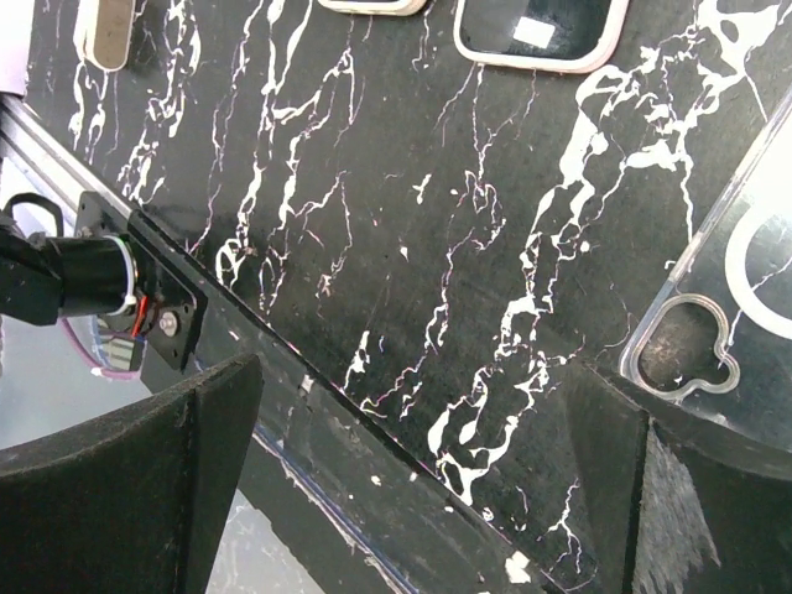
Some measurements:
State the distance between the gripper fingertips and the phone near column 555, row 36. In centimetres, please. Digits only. 15.6
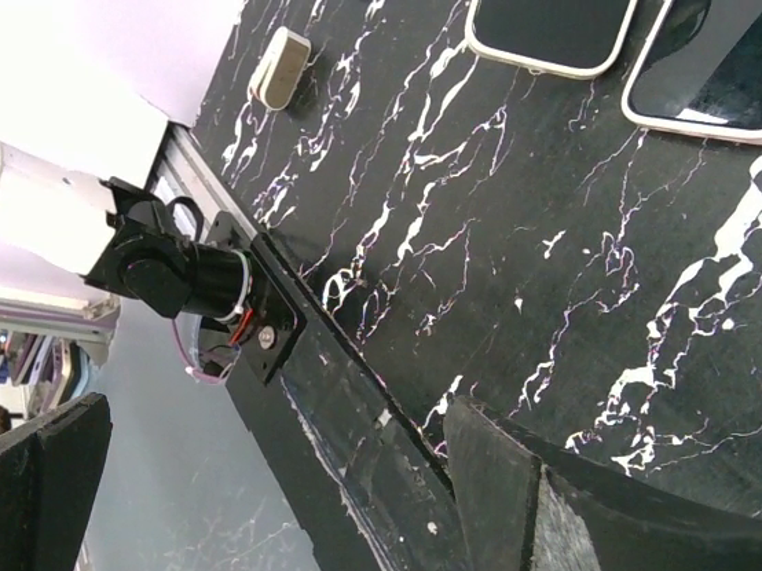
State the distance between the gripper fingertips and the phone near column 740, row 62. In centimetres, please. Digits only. 24.1
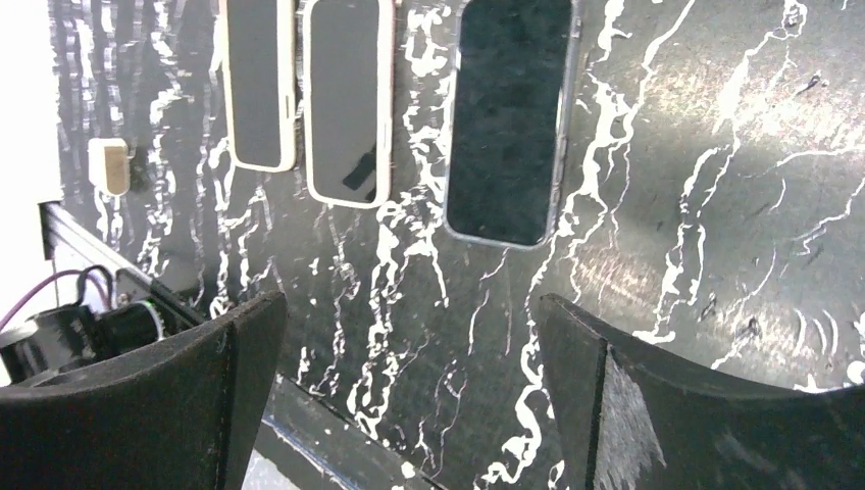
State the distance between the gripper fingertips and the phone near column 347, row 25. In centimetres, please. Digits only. 24.8
